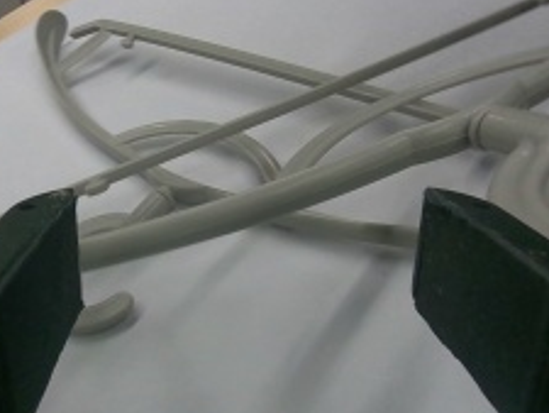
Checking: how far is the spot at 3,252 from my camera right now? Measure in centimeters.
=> roughly 7.3 centimeters
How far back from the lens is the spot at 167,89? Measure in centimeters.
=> roughly 34.4 centimeters
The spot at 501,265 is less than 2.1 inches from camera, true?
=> no
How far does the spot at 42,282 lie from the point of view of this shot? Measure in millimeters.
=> roughly 79 millimeters
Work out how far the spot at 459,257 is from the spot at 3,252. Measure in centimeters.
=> roughly 7.4 centimeters
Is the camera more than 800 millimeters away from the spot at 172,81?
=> no
